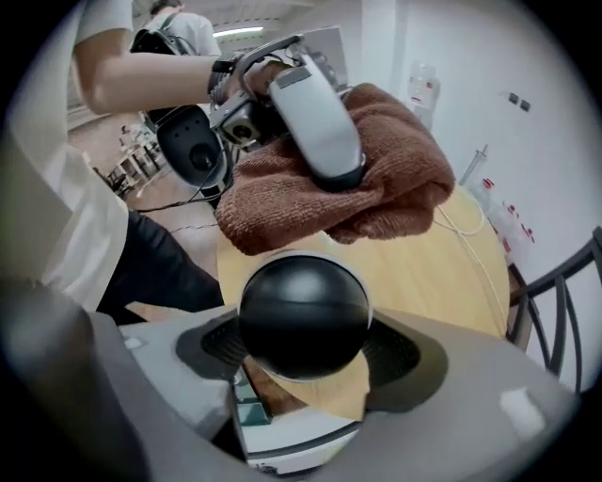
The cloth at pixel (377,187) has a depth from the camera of 6.3 cm.
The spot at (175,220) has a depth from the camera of 139.2 cm.
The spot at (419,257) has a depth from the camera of 16.5 cm.
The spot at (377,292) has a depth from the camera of 14.6 cm.
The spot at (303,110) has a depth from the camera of 6.5 cm.
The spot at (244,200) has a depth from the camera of 7.5 cm.
